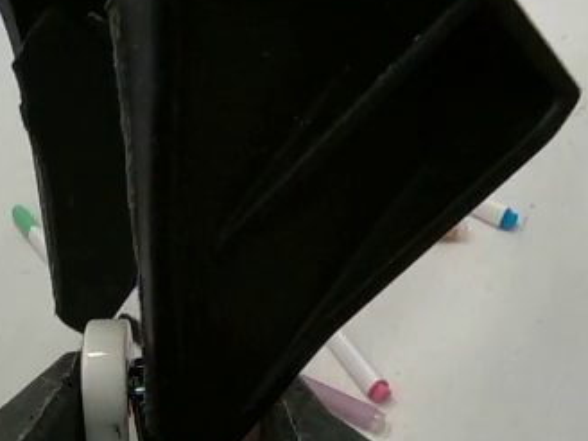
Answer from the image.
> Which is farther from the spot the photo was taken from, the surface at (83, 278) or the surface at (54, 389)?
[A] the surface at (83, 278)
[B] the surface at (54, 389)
A
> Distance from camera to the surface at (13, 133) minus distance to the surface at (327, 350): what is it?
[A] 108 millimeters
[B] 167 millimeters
B
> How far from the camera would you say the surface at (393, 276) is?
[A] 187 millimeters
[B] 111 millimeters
B
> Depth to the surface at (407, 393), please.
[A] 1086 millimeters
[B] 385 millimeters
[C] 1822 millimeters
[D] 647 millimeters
B
